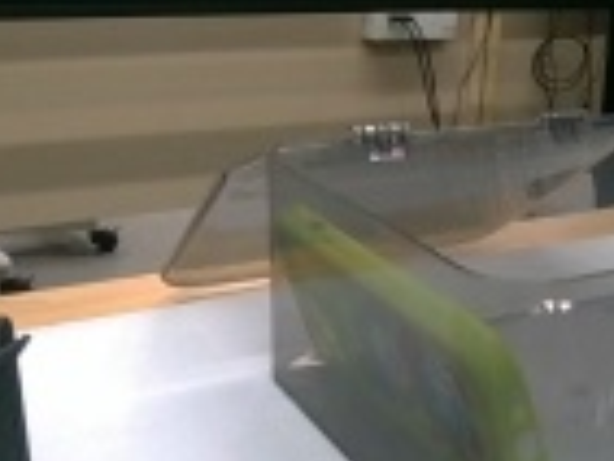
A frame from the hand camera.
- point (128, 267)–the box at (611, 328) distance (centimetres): 199
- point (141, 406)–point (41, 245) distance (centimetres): 199
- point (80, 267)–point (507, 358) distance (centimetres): 201
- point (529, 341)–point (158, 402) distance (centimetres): 18
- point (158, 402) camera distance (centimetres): 38
